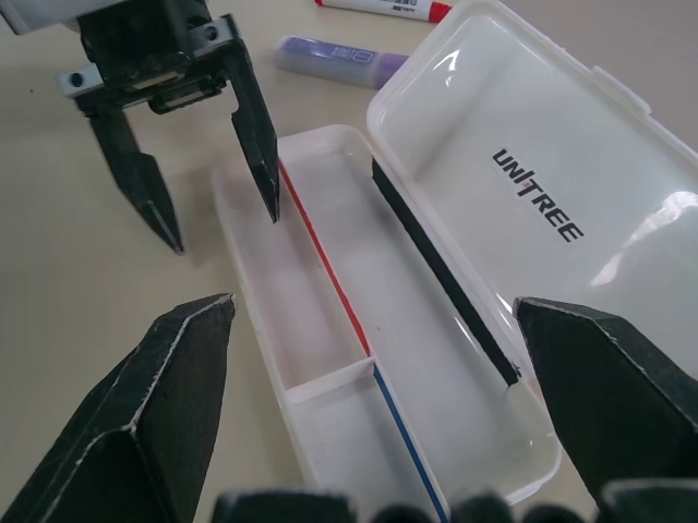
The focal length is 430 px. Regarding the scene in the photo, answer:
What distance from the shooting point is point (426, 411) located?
6.68 inches

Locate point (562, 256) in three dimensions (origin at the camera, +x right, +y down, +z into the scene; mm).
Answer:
(83, -2, 166)

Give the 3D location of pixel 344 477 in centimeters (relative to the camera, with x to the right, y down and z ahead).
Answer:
(-0.1, 7.9, 15.8)

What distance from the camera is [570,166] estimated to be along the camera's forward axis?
0.552 ft

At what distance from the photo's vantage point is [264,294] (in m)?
0.201

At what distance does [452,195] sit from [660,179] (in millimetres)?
79

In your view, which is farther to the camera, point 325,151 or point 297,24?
point 297,24

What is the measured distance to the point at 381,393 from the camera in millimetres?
175

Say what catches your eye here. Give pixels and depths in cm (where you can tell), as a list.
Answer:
- thin red pen (397, 8)
- pencil case (327, 361): 18.3 cm

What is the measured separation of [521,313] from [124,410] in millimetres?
81

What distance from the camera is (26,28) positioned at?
0.116 metres

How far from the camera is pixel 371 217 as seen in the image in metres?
0.219

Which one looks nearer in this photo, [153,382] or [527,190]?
[153,382]

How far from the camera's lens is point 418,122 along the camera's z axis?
219mm

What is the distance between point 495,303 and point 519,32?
0.394 ft

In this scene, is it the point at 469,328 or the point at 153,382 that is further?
the point at 469,328

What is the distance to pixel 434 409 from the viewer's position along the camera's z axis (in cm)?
17.0

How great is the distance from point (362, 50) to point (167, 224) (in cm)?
17.4
